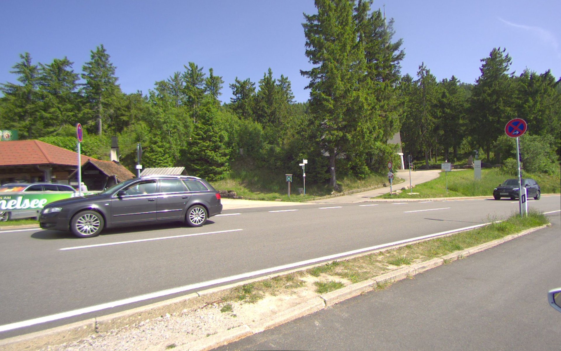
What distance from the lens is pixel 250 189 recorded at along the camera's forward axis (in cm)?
2743

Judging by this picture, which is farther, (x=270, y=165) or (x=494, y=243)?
(x=270, y=165)

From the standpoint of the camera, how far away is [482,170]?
133ft

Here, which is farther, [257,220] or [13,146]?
[13,146]

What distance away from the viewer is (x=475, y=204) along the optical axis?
1577 centimetres

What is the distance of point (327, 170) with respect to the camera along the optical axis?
28076mm

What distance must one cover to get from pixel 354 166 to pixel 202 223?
24072 mm

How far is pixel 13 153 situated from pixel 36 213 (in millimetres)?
19825

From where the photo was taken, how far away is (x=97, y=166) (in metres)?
25.1

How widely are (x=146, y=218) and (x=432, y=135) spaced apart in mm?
66163

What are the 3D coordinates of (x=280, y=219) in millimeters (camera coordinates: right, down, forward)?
(-83, 1332, 9613)

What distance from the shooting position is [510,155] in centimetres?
4218

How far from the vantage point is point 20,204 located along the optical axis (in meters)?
8.93

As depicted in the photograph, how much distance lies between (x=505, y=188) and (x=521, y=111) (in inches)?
1482

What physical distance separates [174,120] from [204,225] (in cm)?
2584

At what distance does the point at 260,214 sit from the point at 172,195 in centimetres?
388

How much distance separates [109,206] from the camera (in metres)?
7.17

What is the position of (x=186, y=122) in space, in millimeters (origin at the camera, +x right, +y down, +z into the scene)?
(-11696, -6368, 34868)

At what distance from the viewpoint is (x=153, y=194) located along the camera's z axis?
768cm

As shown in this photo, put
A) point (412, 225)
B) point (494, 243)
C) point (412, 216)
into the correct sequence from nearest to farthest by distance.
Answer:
point (494, 243)
point (412, 225)
point (412, 216)

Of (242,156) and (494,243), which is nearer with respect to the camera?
(494,243)

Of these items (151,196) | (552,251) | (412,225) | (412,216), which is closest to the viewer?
(552,251)

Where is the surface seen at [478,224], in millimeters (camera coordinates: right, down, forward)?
(5480, 1249, 8036)
